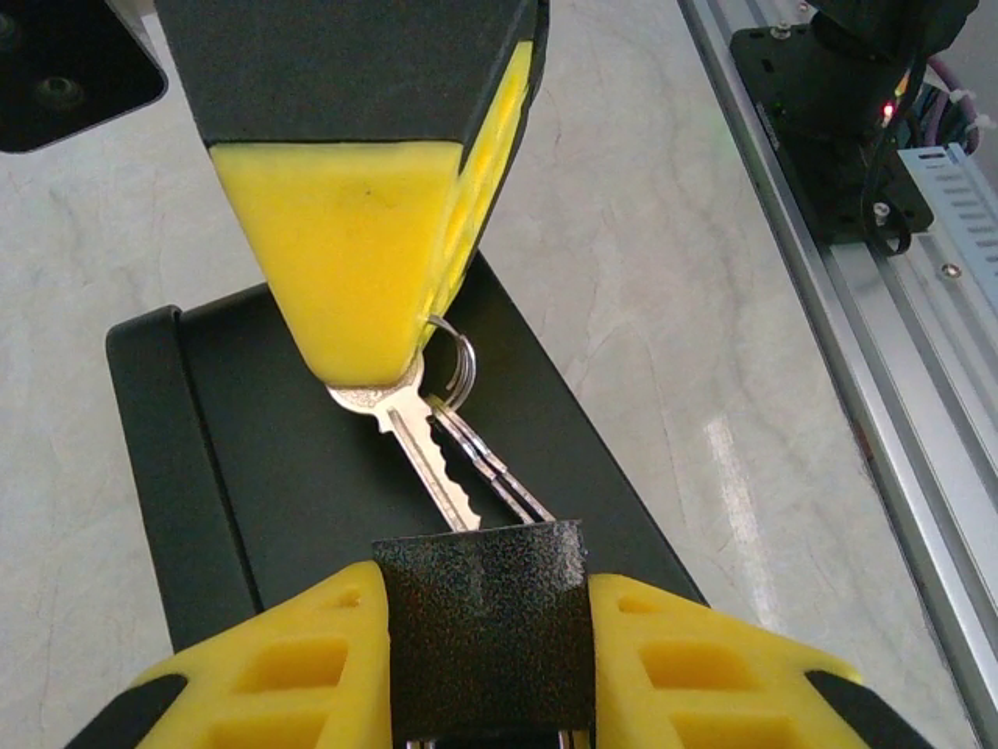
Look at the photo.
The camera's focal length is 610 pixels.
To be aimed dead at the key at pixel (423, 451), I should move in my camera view up.
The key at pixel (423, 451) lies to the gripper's left.
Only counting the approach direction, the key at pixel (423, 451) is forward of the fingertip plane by 1.6 centimetres.
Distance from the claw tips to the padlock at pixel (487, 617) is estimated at 0.9 centimetres.
